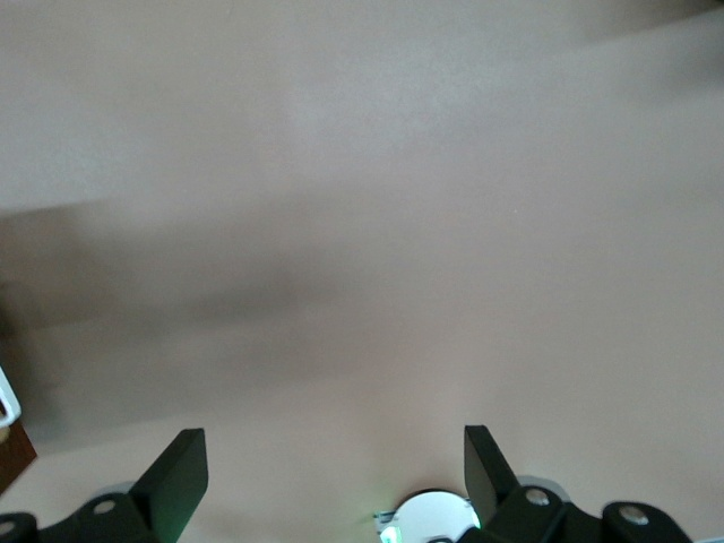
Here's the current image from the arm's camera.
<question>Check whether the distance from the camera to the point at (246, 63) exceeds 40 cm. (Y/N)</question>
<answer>Y.</answer>
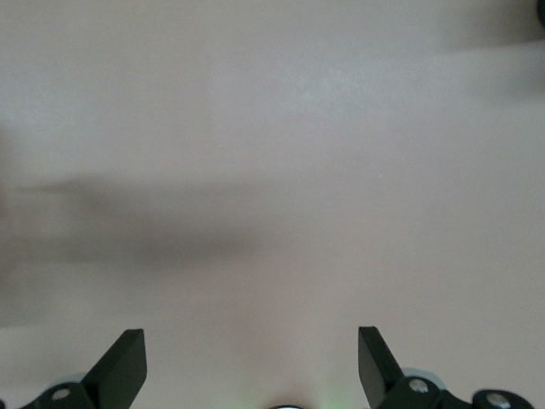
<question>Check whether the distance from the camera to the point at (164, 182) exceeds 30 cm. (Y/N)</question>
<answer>Y.</answer>
